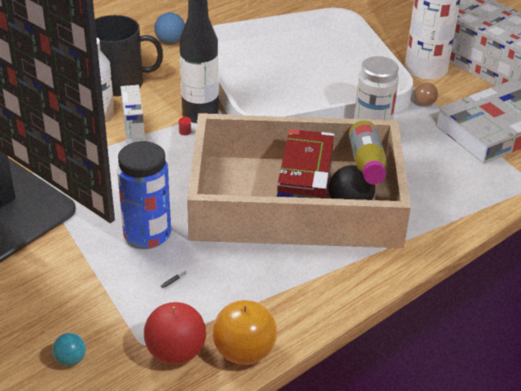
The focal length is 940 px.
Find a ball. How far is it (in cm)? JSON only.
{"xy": [426, 94], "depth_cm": 154.5}
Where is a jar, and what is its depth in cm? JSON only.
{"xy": [144, 194], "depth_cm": 122.4}
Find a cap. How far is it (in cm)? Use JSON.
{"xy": [185, 126], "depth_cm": 148.1}
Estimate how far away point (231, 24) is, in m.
1.70
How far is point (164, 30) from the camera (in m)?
1.67
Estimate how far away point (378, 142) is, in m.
1.33
